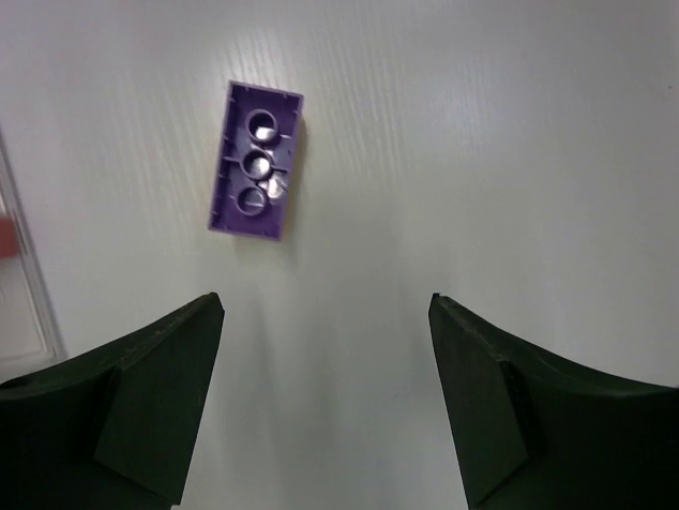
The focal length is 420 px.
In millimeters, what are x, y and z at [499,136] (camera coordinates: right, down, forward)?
(88, -65, 228)

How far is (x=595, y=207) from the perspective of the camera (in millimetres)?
236

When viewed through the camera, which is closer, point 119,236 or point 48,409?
point 48,409

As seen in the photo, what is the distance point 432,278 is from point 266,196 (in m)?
0.104

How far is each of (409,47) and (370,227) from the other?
9.7 centimetres

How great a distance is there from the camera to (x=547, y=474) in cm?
6.7

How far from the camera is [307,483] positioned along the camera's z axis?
239 millimetres

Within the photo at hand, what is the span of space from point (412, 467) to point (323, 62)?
231 mm

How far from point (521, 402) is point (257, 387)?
0.180 metres

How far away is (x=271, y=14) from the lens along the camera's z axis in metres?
0.212

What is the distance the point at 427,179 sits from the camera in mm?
227

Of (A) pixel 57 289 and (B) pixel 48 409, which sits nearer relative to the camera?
(B) pixel 48 409

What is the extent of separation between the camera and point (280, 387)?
0.763ft

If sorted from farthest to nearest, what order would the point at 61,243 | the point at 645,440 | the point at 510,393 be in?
the point at 61,243 → the point at 510,393 → the point at 645,440

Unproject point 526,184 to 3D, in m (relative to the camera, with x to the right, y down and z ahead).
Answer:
(0.104, -0.039, 0.232)

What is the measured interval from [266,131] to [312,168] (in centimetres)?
4.4

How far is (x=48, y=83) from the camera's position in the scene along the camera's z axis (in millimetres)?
207

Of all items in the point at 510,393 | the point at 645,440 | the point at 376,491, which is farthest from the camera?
the point at 376,491

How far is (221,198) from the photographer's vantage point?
7.20 inches

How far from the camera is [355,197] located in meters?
0.225

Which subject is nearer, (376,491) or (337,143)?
(337,143)

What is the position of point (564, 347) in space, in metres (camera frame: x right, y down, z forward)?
(0.132, 0.054, 0.244)

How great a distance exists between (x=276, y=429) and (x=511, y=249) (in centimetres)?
16.6
